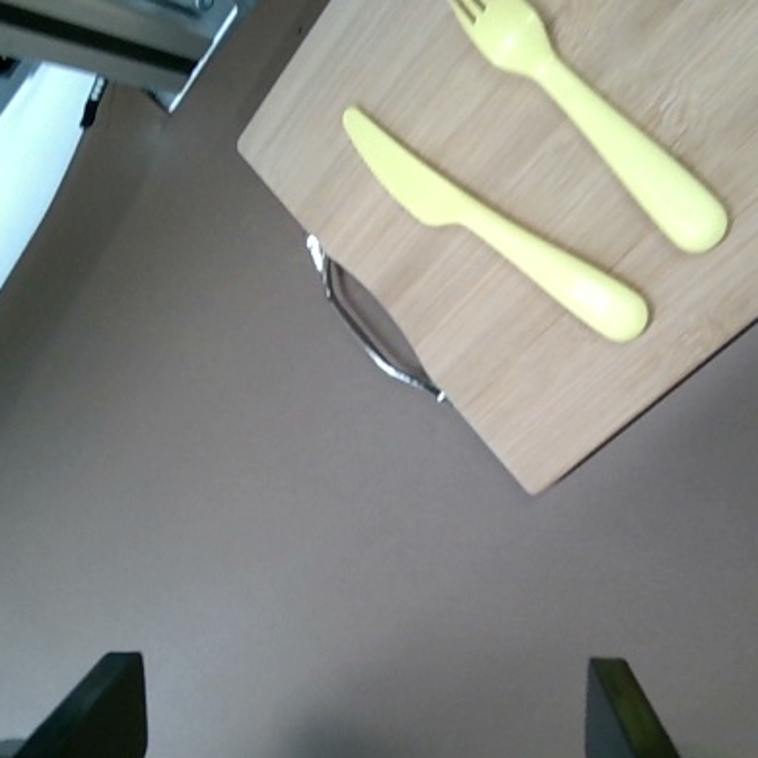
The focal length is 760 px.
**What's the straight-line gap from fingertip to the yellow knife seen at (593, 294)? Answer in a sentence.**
The distance from the fingertips to the yellow knife seen at (593, 294) is 203 mm.

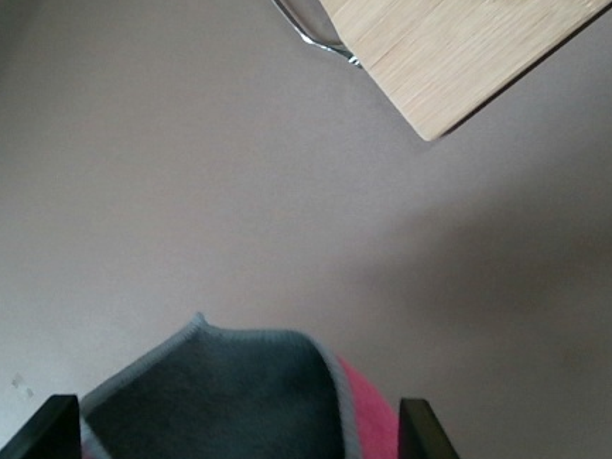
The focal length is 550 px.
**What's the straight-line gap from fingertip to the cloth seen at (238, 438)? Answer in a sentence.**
The distance from the fingertips to the cloth is 47 mm.

